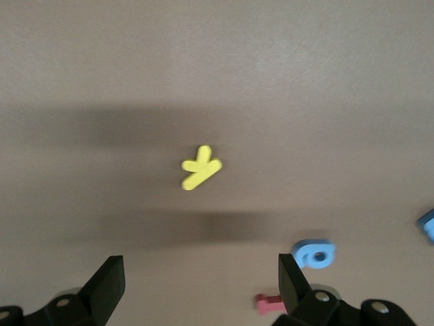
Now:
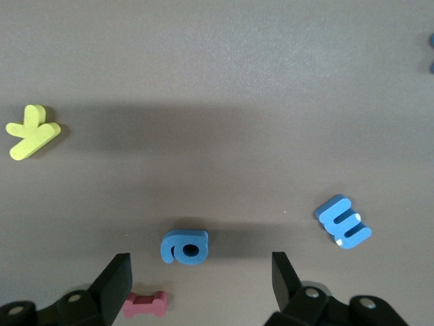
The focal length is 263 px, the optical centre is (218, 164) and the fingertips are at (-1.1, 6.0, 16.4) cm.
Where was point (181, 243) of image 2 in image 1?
[312, 251]
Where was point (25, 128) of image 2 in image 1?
[198, 164]
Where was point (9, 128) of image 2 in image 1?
[185, 165]
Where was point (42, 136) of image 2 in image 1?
[210, 171]
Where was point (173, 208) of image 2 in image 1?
[305, 223]
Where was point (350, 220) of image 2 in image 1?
out of view
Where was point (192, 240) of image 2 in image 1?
[321, 248]
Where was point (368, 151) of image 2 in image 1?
out of view
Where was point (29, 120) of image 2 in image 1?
[202, 158]
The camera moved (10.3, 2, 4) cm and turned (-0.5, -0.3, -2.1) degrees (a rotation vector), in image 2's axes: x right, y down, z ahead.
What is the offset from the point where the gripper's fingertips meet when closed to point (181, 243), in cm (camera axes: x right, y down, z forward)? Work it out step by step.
Match in image 1: (312, 251)
Lens distortion: small
With the camera's turn undone = (312, 251) rotated by (0.5, 0.3, 2.1) degrees = (310, 252)
Disparity in x = 310 − 181 = 129 px
Pixels from centre = 310 − 218 = 92 px
Depth = (focal length × move right − pixels from centre × move ahead) / disparity = (263 × 10.3 − 92 × 4) / 129 = (2708.9 − 368) / 129 = 2340.9 / 129 = 18.1 cm
Right of the camera = (x − centre x) × depth / focal length = (181 − 218) × 18.1 / 263 = -2.5 cm
Down from the camera = (y − centre y) × depth / focal length = (243 − 164) × 18.1 / 263 = 5.4 cm
Offset = (right, down, depth) − fingertips = (-2.5, 5.4, 18.1) − (-1.1, 6.0, 16.4) = (-1.4, -0.6, 1.7) cm
Between the fingers? no
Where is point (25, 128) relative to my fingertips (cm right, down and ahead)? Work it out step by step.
Match in image 1: (198, 164)
Lens distortion: small
With the camera's turn undone = (198, 164) rotated by (0.5, 0.3, 2.1) degrees = (199, 161)
Disparity in x = 199 − 25 = 174 px
Pixels from centre = 199 − 218 = -19 px
Depth = (focal length × move right − pixels from centre × move ahead) / disparity = (263 × 10.3 − (-19) × 4) / 174 = (2708.9 − (-76)) / 174 = 2784.9 / 174 = 16.0 cm
Right of the camera ≈ -11.9 cm
Down from the camera ≈ -2.2 cm
Offset = (right, down, depth) − fingertips = (-11.9, -2.2, 16.0) − (-1.1, 6.0, 16.4) = (-10.8, -8.2, -0.4) cm
Between the fingers? no
